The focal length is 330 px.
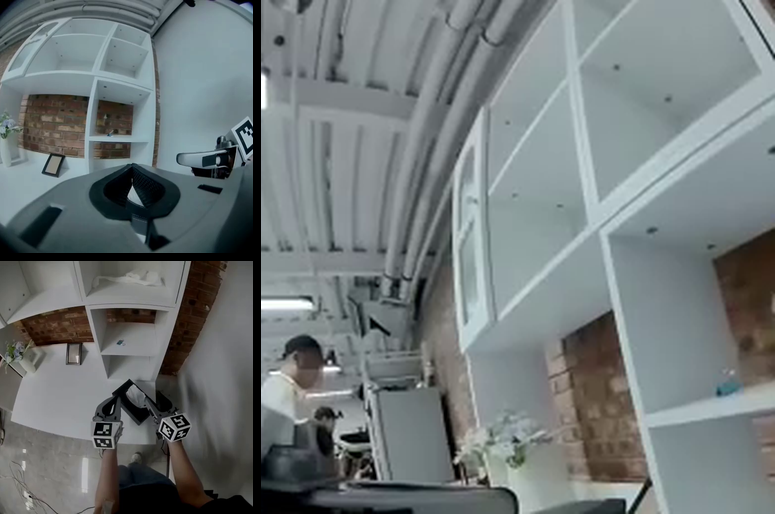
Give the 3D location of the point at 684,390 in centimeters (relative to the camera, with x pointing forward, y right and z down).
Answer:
(35.7, 19.4, 16.3)

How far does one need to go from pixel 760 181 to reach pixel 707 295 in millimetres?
211

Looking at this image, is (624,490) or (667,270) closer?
(667,270)

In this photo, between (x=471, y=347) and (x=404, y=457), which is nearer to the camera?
(x=471, y=347)

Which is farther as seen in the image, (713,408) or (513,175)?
(513,175)

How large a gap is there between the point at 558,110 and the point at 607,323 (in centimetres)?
52.9

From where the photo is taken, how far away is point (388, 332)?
4.11 m

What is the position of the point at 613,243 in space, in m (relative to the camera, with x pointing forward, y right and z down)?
(0.423, 0.115, -0.019)

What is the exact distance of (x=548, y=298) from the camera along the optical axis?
2.196ft

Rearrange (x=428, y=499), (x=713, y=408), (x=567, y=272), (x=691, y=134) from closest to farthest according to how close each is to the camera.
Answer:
(x=428, y=499) < (x=713, y=408) < (x=691, y=134) < (x=567, y=272)

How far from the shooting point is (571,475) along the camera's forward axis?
1.02 m

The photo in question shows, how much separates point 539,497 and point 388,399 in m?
2.32

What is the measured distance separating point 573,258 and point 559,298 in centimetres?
17.9

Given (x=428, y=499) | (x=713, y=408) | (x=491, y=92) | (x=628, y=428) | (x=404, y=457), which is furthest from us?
(x=404, y=457)

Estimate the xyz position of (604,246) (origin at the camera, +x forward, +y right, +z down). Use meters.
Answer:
(0.427, 0.105, -0.016)

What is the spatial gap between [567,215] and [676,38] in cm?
54.0

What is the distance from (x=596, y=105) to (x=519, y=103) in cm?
50.8

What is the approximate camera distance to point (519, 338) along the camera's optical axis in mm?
932

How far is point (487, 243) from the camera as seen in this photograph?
0.85 m

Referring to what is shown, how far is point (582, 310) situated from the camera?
0.76 meters

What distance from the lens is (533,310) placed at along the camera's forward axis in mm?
721

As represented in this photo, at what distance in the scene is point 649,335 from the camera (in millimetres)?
377

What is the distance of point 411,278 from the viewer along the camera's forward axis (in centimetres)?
342.3
